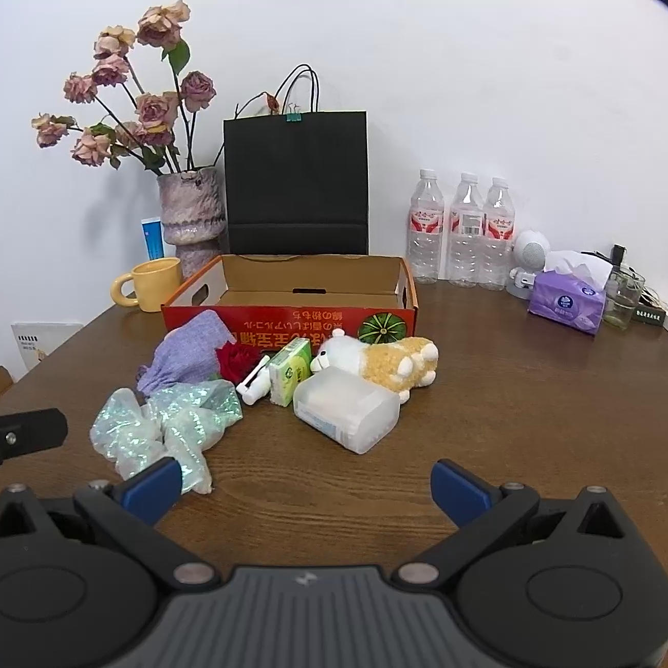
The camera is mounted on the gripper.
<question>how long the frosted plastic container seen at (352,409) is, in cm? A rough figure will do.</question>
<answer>10</answer>
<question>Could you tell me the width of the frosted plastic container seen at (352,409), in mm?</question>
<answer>65</answer>
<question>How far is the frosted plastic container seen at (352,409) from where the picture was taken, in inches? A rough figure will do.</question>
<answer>13</answer>
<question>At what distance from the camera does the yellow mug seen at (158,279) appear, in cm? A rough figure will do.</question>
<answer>63</answer>
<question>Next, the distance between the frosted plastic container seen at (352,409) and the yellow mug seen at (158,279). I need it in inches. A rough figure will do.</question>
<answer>18</answer>
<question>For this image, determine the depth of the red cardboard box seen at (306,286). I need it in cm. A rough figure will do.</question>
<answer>68</answer>
